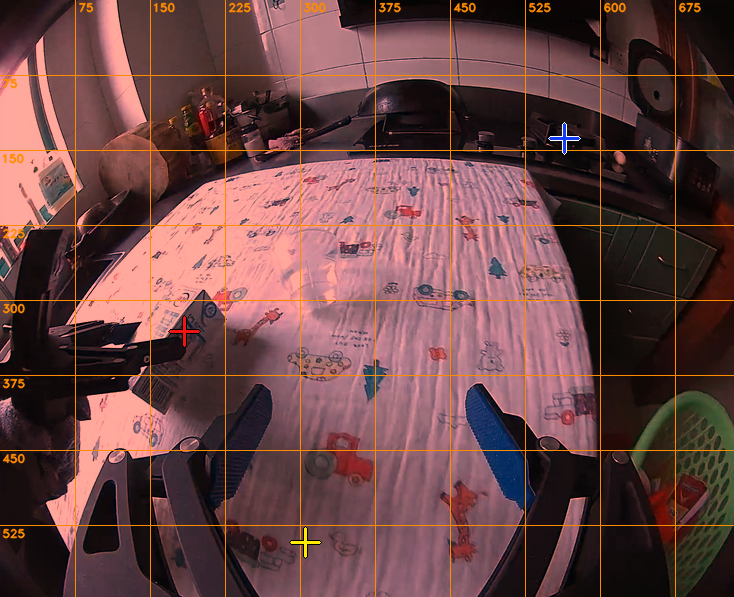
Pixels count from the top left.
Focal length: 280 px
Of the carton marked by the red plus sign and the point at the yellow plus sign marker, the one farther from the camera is the carton marked by the red plus sign.
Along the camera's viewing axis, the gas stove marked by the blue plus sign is 499 mm out.
